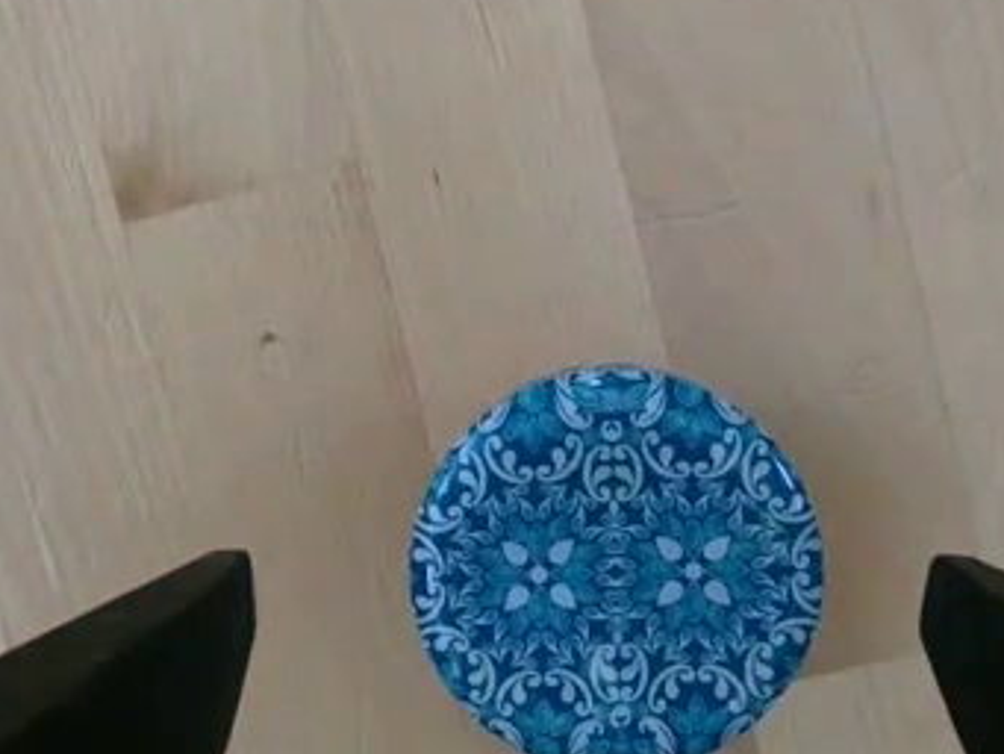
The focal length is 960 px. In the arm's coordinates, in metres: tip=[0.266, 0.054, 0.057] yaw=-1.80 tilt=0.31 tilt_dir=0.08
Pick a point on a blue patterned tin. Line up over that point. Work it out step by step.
Blue patterned tin: at (619, 564)
Spot straight below the gripper: (606, 553)
Offset right in the image ≈ 0.002 m
Offset up in the image ≈ -0.001 m
Image right, in the arm's axes = (cos(yaw), sin(yaw)) = (cos(-1.80), sin(-1.80)) = (-0.227, -0.974)
Image up, in the arm's axes = (-sin(yaw), cos(yaw)) = (0.974, -0.227)
Move = offset right · image right + offset up · image up = 0.002 · (-0.227, -0.974) + (-0.001) · (0.974, -0.227) = (-0.001, -0.002) m
New position = tip + move = (0.266, 0.054) + (-0.001, -0.002) = (0.265, 0.052) m
Length of the move = √((-0.001)² + (-0.002)²) = 0.002 m
Lined up before the move (within 0.02 m)? 0.002 < 0.02, so yes
